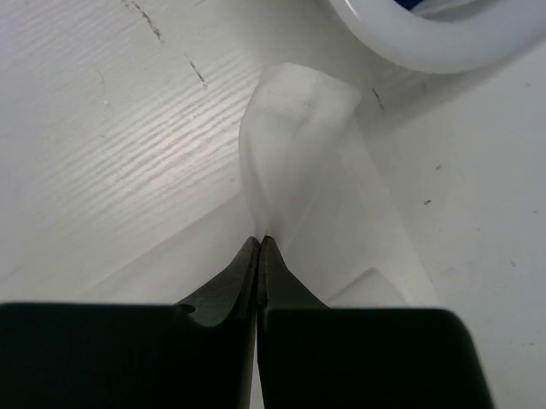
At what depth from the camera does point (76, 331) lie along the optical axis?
0.106 ft

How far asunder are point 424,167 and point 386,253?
57 mm

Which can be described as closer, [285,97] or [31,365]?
[31,365]

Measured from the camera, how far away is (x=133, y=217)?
0.198 m

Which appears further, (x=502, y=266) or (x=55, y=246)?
(x=502, y=266)

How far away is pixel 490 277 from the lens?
0.221 metres

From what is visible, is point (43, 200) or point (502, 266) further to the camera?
point (502, 266)

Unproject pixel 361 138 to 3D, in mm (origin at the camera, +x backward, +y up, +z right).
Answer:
(-203, 38, 52)

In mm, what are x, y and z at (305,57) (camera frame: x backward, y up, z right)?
(-194, 82, 18)

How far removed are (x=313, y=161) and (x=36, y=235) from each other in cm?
16.2

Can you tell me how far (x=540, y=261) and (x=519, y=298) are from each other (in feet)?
0.091

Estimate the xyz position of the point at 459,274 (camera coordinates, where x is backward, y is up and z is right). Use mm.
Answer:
(-219, -45, 119)

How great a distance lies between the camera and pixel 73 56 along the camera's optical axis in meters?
0.184

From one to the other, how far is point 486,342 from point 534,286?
0.162 ft

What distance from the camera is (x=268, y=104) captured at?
19.6 centimetres

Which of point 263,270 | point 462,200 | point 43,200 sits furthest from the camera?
point 462,200

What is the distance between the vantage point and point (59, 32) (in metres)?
0.183

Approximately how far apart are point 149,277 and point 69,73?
0.393ft

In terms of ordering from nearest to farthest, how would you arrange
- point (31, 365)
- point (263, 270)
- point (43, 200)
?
point (31, 365) < point (263, 270) < point (43, 200)

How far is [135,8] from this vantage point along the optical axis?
184mm

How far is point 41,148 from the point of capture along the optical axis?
18.9cm

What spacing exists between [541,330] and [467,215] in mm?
100

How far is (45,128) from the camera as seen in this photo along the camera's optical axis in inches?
7.40
